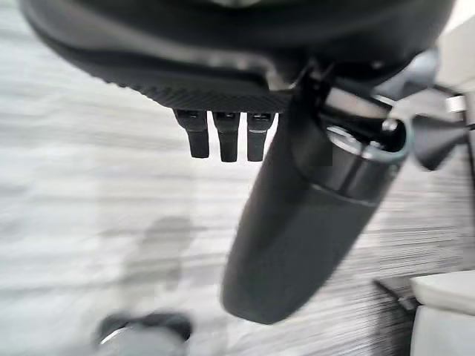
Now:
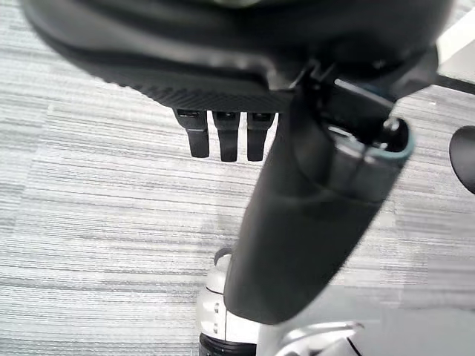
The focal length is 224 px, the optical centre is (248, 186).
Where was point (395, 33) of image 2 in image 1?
on the gripper
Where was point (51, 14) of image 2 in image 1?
on the gripper
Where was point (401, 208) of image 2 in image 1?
hidden
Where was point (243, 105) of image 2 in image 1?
on the gripper
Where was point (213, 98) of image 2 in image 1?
on the gripper
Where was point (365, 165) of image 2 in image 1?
on the gripper
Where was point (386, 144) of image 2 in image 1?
on the gripper
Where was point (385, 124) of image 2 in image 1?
on the gripper
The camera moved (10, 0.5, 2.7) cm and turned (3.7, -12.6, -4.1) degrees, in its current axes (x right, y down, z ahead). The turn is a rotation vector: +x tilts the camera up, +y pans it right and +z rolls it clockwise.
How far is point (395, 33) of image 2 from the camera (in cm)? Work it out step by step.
Match in image 1: it moves with the camera, so can't triangulate
Depth by eye ≈ 4.1 cm
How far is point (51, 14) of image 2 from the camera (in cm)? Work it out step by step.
Match in image 1: it moves with the camera, so can't triangulate
Depth by eye ≈ 4.1 cm
